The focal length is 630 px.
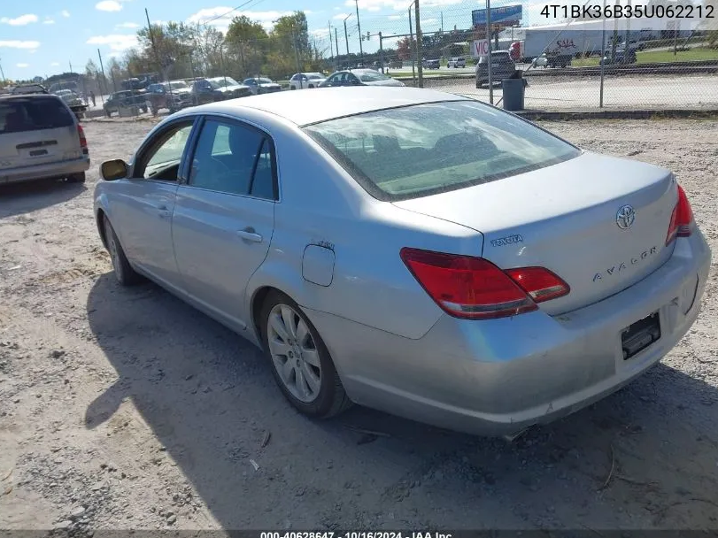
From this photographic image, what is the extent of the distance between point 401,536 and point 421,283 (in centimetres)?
99

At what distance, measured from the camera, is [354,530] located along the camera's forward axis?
8.21 feet

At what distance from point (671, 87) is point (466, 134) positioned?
57.9ft

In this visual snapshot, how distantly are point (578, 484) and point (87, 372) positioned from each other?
3074 mm

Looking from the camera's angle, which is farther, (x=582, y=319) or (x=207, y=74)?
(x=207, y=74)

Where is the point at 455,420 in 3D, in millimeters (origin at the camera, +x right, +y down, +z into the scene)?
(380, 598, 2469)

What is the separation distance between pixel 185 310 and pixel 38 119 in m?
7.74

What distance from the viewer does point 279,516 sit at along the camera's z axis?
262cm

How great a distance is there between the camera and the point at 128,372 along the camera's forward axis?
404 cm

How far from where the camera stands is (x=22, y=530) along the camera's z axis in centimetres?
271

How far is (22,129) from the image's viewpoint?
34.9 ft

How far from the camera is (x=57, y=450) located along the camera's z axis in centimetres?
325

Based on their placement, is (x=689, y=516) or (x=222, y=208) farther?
(x=222, y=208)

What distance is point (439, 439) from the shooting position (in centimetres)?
302

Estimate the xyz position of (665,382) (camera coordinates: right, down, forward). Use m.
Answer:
(1.59, 0.59, 3.25)

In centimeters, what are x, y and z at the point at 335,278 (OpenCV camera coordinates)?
(-10, 4, 269)

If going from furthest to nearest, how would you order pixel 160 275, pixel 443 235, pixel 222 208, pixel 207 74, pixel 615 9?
pixel 207 74, pixel 615 9, pixel 160 275, pixel 222 208, pixel 443 235

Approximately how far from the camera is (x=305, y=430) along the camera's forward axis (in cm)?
321

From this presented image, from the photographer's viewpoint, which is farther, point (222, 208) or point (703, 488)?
point (222, 208)

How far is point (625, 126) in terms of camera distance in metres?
11.6

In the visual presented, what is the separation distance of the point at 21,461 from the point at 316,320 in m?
1.73

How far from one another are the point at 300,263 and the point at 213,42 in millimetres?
29483

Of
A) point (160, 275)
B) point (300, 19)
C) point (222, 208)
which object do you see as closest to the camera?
point (222, 208)
